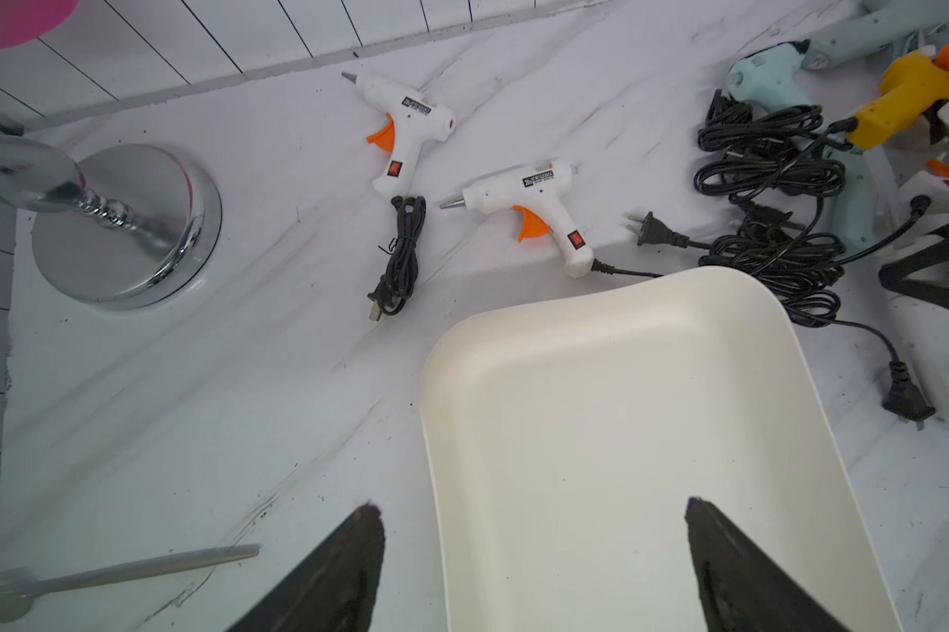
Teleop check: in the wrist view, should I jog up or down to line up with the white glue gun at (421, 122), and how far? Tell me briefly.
That's 3.5 inches up, gripper frame.
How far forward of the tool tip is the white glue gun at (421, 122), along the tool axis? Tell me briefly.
12.8 inches.
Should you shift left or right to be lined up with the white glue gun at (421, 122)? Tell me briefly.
Left, I think.
